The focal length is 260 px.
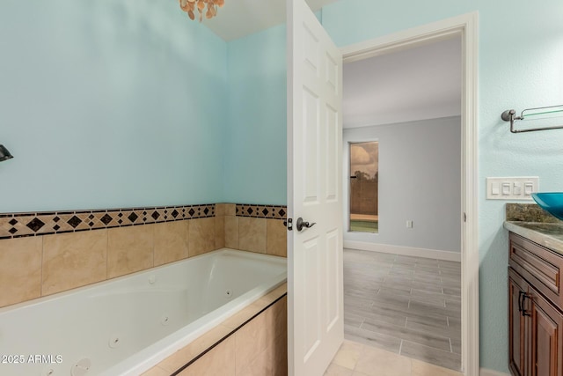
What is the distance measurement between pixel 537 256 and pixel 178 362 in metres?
1.49

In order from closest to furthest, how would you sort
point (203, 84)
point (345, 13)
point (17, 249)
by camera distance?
point (17, 249), point (345, 13), point (203, 84)

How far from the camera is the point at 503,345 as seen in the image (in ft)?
4.83

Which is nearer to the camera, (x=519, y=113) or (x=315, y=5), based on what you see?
(x=519, y=113)

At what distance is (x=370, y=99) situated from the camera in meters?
3.79

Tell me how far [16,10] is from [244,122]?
1.50 meters

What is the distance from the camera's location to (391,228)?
465cm

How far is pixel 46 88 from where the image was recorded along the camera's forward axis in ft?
4.35

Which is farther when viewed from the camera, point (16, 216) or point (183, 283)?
point (183, 283)

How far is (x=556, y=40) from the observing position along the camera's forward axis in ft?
4.52

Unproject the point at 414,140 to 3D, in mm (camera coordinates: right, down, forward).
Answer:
(2305, -821, 4461)

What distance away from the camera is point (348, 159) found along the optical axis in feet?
16.9

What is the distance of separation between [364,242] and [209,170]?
3.60 metres

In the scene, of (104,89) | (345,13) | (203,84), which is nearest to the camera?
(104,89)

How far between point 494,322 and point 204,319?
1.62 meters

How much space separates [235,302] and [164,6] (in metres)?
2.11

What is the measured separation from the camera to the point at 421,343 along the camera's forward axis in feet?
6.24

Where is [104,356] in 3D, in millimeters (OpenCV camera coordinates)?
(-923, 875, 1344)

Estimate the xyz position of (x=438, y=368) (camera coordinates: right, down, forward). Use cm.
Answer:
(100, 115, 165)

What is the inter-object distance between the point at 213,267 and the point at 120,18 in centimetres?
188

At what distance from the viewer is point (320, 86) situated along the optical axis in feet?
4.91

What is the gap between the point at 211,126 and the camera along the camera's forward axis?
2318 millimetres
